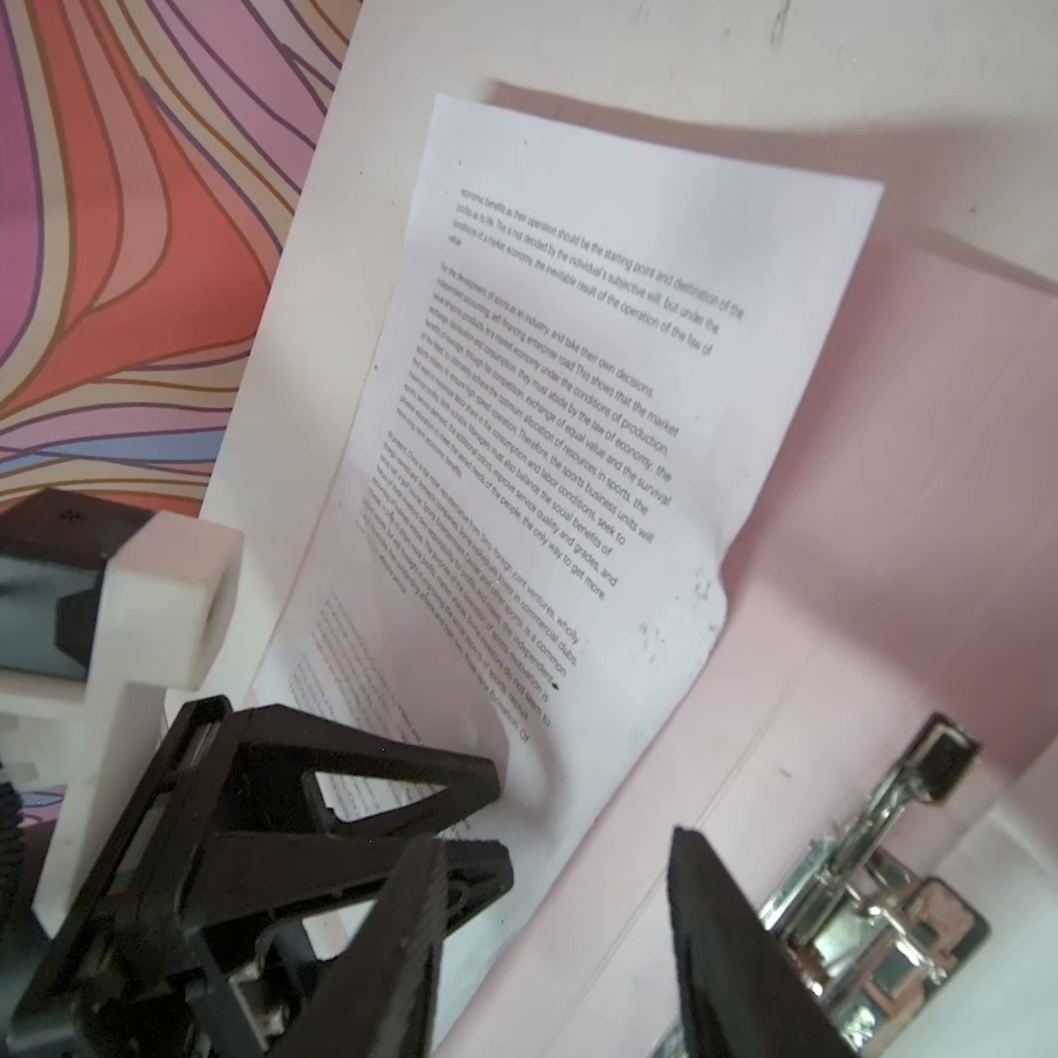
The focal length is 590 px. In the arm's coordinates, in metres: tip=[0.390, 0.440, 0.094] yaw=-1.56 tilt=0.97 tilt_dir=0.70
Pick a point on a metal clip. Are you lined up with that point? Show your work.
Metal clip: pixel (876, 931)
Going straight down, the gripper lands at: (741, 796)
Gap right in the image ≈ 0.028 m
Gap up in the image ≈ -0.022 m
Image right, in the arm's axes = (cos(yaw), sin(yaw)) = (cos(-1.56), sin(-1.56)) = (0.011, -1.000)
Image up, in the arm's axes = (-sin(yaw), cos(yaw)) = (1.000, 0.011)
Move = gap right × image right + gap up × image up = 0.028 × (0.011, -1.000) + (-0.022) × (1.000, 0.011) = (-0.022, -0.028) m
Target = tip + move = (0.390, 0.440) + (-0.022, -0.028) = (0.368, 0.412) m
Distance to move = √((-0.022)² + (-0.028)²) = 0.036 m
Lined up (within 0.02 m)? 0.036 ≥ 0.02, so no
